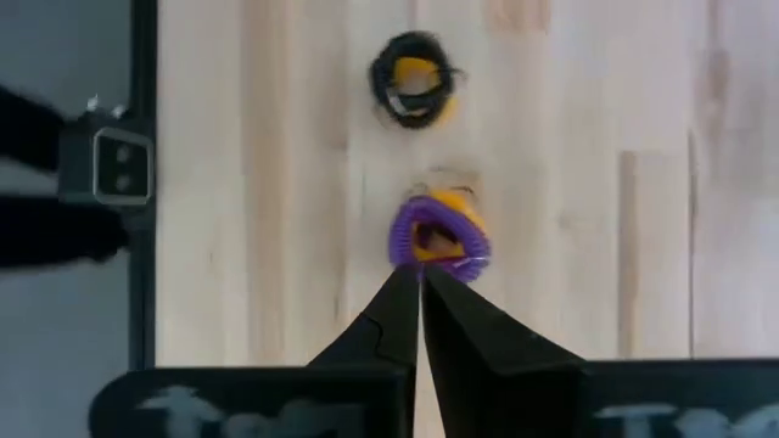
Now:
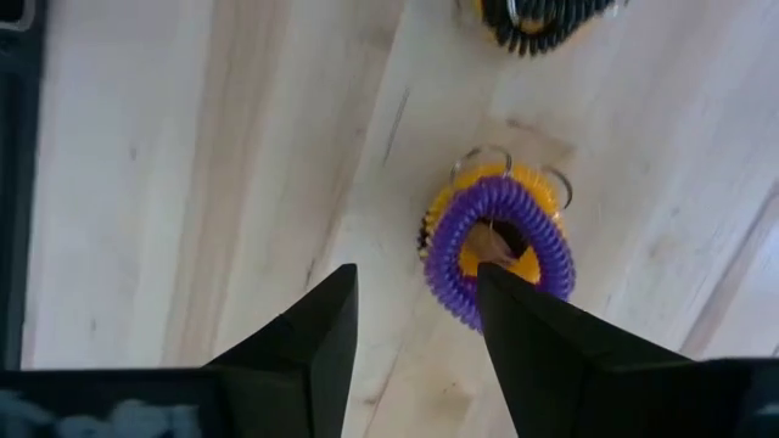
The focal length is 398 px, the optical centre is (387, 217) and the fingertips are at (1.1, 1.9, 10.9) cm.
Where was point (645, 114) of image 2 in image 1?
[515, 139]
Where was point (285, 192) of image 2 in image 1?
[308, 256]
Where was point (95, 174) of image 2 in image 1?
[190, 275]
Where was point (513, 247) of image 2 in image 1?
[451, 239]
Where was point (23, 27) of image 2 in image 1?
[147, 199]
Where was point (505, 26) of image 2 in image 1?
[404, 118]
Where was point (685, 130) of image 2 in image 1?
[545, 142]
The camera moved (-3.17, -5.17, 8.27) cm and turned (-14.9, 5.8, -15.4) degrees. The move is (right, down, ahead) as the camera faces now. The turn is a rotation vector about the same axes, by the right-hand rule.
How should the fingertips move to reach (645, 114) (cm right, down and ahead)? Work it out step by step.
In image 1: (515, 139)
Lens distortion: small
Corrected for the turn = (515, 139) rotated by (14.9, -5.8, 15.4) degrees = (511, 63)
Parallax in x = 511 - 645 = -134 px
Pixels from centre = 511 - 387 = 124 px
Depth = (focal length * move right - pixels from centre * move ahead) / parallax = (398 * (-3.17) - 124 * 8.27) / (-134) = (-1261.66 - 1025.48) / (-134) = -2287.14 / (-134) = 17.1 cm
Right of the camera = (x - centre x) * depth / focal length = (645 - 387) * 17.1 / 398 = 11.1 cm
Down from the camera = (y - centre y) * depth / focal length = (114 - 217) * 17.1 / 398 = -4.4 cm
From the fingertips = (right, down, depth) - fingertips = (11.1, -4.4, 17.1) - (1.1, 1.9, 10.9) = (10.0, -6.3, 6.2) cm
Is that point where the fingertips would close? no
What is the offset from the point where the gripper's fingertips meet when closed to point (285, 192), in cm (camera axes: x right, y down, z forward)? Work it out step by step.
In image 1: (308, 256)
Lens distortion: small
Corrected for the turn = (308, 256) rotated by (14.9, -5.8, 15.4) degrees = (270, 123)
Parallax in y = 123 - 192 = -69 px
Pixels from centre = 123 - 217 = -94 px
Depth = (focal length * move down - pixels from centre * move ahead) / parallax = (398 * (-5.17) - (-94) * 8.27) / (-69) = (-2057.66 - (-777.38)) / (-69) = -1280.28 / (-69) = 18.6 cm
Right of the camera = (x - centre x) * depth / focal length = (285 - 387) * 18.6 / 398 = -4.8 cm
Down from the camera = (y - centre y) * depth / focal length = (192 - 217) * 18.6 / 398 = -1.2 cm
From the fingertips = (right, down, depth) - fingertips = (-4.8, -1.2, 18.6) - (1.1, 1.9, 10.9) = (-5.9, -3.1, 7.7) cm
Is that point where the fingertips would close? no
